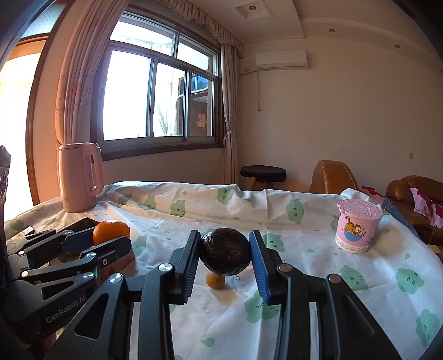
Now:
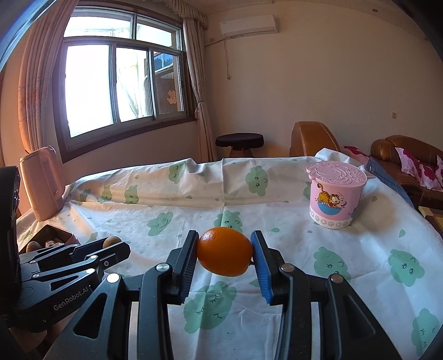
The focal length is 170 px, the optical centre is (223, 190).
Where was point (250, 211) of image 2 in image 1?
[288, 235]
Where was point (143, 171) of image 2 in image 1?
[191, 188]
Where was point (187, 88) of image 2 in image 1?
[218, 114]
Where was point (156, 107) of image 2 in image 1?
[188, 128]
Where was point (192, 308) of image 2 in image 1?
[252, 304]
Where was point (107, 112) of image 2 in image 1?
[141, 124]
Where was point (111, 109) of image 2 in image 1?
[146, 122]
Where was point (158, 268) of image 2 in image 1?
on the gripper
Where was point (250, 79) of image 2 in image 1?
[279, 113]
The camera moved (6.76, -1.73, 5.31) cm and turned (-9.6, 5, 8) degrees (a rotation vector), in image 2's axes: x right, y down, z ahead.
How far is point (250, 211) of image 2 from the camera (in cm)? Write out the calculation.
Same point in image 1: (288, 235)
Lens distortion: too large to triangulate
Estimated depth ≈ 29.5 cm
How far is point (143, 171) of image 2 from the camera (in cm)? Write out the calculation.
Same point in image 1: (191, 188)
Lens distortion: too large to triangulate
Estimated depth ≈ 38.4 cm
